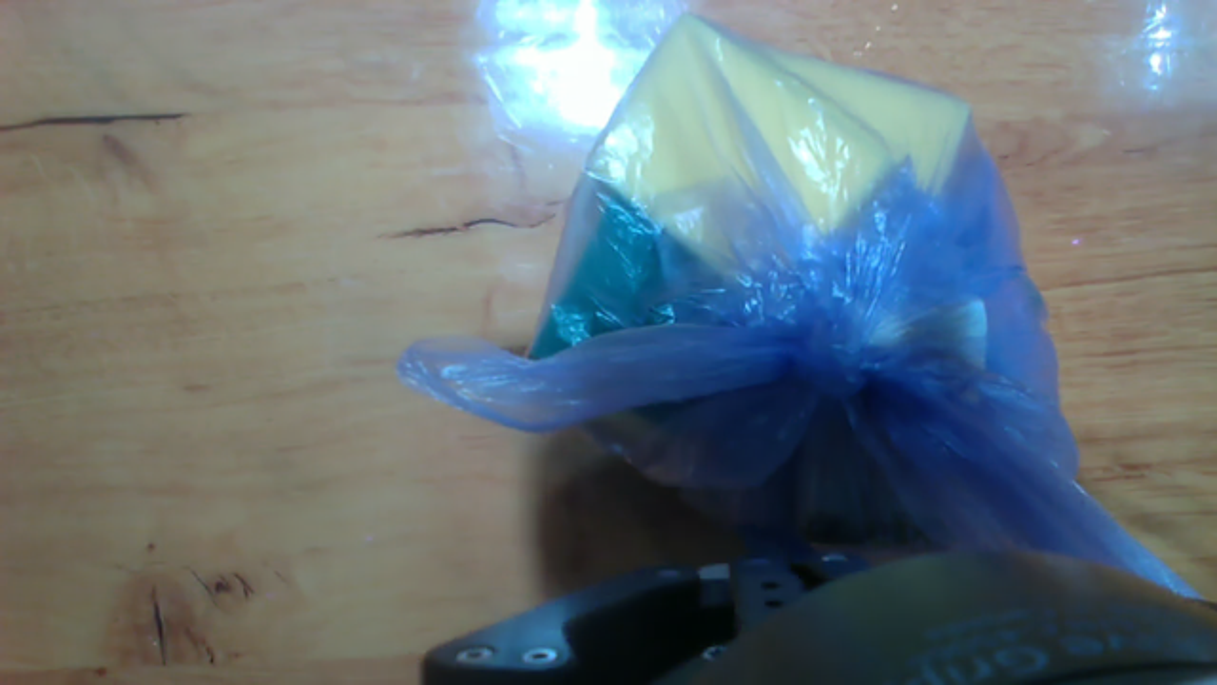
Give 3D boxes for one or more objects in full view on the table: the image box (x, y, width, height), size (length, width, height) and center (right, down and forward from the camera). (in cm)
blue plastic bag: [397, 19, 795, 575]; [25.5, 18.3, 17.1]; [9.5, 0.2, 33.6] cm

